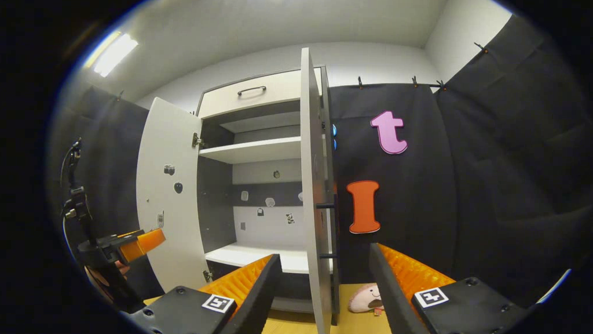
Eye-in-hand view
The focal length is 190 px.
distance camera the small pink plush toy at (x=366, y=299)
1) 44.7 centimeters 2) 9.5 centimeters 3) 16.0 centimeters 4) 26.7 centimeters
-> 1)
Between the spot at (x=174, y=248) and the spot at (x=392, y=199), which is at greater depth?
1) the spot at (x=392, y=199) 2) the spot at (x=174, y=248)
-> 1)
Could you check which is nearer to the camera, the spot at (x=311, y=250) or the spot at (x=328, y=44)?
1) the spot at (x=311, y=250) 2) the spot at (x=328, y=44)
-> 1)
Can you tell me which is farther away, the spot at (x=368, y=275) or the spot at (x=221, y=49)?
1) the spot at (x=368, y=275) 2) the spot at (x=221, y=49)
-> 2)
